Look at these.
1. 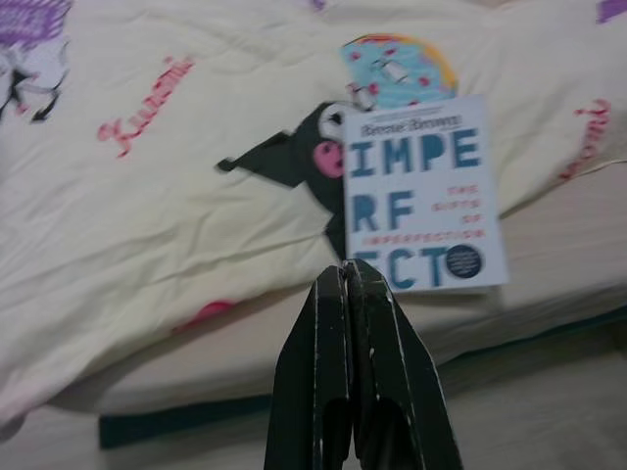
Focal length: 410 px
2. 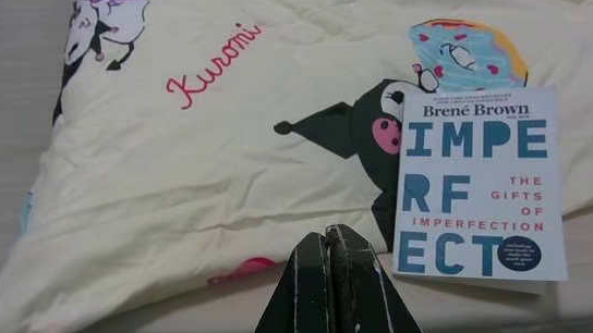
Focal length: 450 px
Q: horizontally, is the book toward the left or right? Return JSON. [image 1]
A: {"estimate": "right"}
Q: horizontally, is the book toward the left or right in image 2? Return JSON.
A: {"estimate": "right"}
